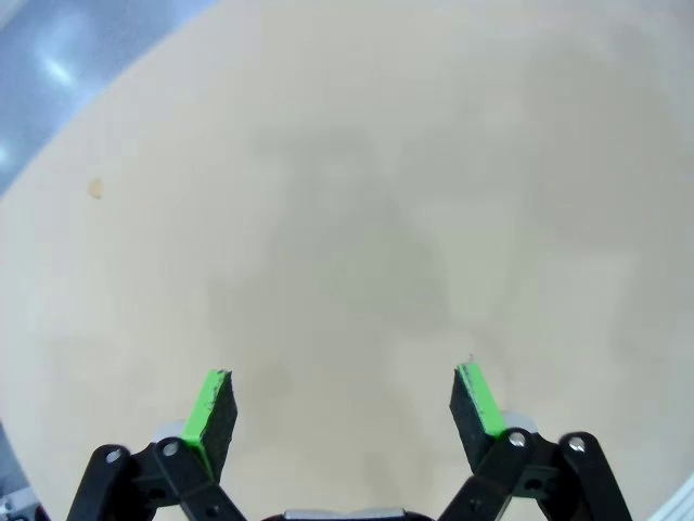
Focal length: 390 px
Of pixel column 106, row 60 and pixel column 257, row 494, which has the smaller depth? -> Pixel column 257, row 494 is nearer.
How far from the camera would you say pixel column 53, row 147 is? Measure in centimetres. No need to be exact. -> Maybe 30 centimeters.
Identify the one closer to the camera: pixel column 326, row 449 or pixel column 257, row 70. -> Closer: pixel column 326, row 449
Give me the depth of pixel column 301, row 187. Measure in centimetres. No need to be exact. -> About 27 centimeters.
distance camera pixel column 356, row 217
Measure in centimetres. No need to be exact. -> Maybe 26 centimeters.
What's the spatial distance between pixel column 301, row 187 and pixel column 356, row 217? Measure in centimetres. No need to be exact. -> About 4 centimeters, straight-line.
